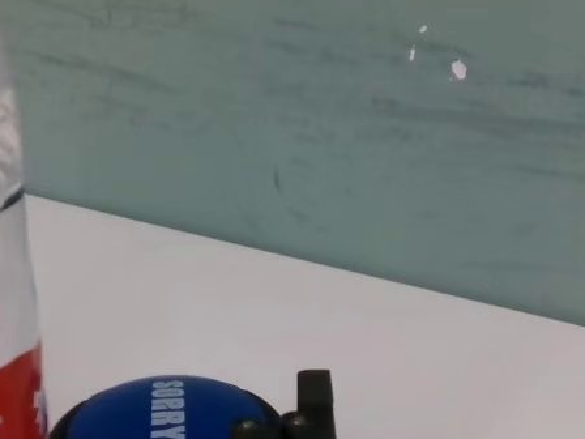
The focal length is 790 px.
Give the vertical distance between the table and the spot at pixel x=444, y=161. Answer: roughly 7.4 cm
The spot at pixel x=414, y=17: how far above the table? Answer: roughly 14.7 cm
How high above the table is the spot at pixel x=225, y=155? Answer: roughly 5.6 cm
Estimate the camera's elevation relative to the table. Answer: roughly 18.7 cm
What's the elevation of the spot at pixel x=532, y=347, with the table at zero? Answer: roughly 0.0 cm
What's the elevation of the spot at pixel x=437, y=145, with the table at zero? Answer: roughly 8.3 cm
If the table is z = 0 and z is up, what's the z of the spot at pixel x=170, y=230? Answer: roughly 0.0 cm
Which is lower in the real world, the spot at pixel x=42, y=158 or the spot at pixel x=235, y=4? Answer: the spot at pixel x=42, y=158
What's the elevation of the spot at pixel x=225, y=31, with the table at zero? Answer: roughly 13.0 cm
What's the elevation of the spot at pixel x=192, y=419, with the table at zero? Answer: roughly 4.3 cm
